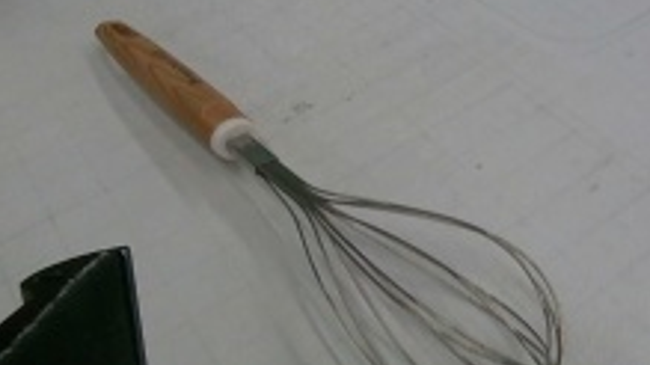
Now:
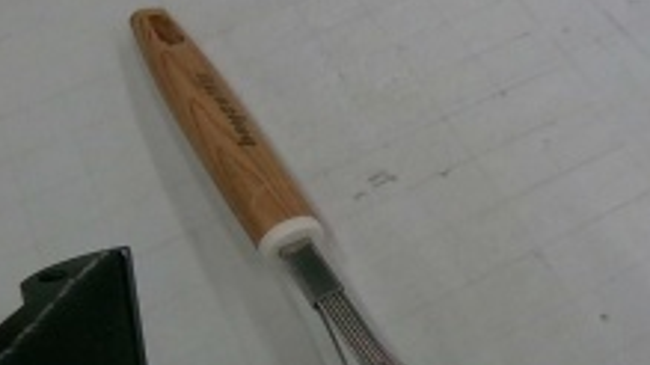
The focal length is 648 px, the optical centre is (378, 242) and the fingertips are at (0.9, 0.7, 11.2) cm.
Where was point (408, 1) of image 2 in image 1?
out of view
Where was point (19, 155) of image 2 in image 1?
[14, 134]
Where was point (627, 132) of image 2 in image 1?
[482, 55]
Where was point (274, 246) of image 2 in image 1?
[221, 139]
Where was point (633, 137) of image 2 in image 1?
[487, 57]
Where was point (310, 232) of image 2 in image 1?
[248, 128]
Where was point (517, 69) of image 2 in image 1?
[396, 29]
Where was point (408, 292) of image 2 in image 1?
[330, 171]
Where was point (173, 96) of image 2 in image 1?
[135, 66]
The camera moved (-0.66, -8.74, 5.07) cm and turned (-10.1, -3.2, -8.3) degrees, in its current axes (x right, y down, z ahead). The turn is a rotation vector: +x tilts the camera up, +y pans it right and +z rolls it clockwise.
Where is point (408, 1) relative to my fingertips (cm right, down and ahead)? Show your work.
Match in image 1: out of view, so can't triangulate
Depth by eye ≈ 25.0 cm
Right of the camera = (x - centre x) × depth / focal length = (408 - 378) × 25.0 / 648 = 1.2 cm
Down from the camera = (y - centre y) × depth / focal length = (1 - 242) × 25.0 / 648 = -9.3 cm
From the fingertips = (right, down, depth) - fingertips = (1.2, -9.3, 25.0) - (0.9, 0.7, 11.2) = (0.3, -10.0, 13.8) cm
If I closed now, would that point be between the fingertips? no
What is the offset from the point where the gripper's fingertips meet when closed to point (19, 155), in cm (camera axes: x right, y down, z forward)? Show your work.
Match in image 1: (14, 134)
Lens distortion: small
With the camera's turn undone = (14, 134) rotated by (10.1, 3.2, 8.3) degrees = (70, -34)
Shift in y = -34 - 155 = -189 px
Pixels from centre = -34 - 242 = -276 px
Depth = (focal length × move down - pixels from centre × move ahead) / shift = (648 × (-8.74) - (-276) × 5.07) / (-189) = (-5663.52 - (-1399.32)) / (-189) = -4264.2 / (-189) = 22.6 cm
Right of the camera = (x - centre x) × depth / focal length = (19 - 378) × 22.6 / 648 = -12.5 cm
Down from the camera = (y - centre y) × depth / focal length = (155 - 242) × 22.6 / 648 = -3.0 cm
From the fingertips = (right, down, depth) - fingertips = (-12.5, -3.0, 22.6) - (0.9, 0.7, 11.2) = (-13.4, -3.7, 11.4) cm
If I closed now, would that point be between the fingertips? no
